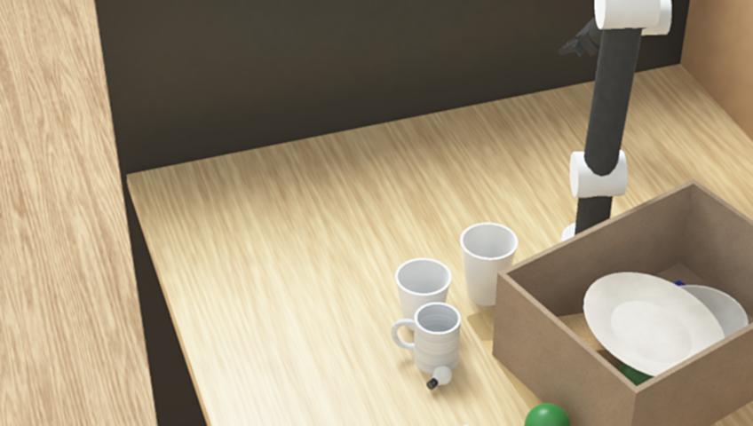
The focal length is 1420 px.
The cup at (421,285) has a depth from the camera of 226 cm.
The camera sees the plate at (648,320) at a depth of 215 cm.
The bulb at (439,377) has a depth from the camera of 213 cm.
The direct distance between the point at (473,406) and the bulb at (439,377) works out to 7 cm.
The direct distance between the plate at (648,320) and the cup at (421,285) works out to 36 cm.
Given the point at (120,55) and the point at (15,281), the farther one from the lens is the point at (15,281).
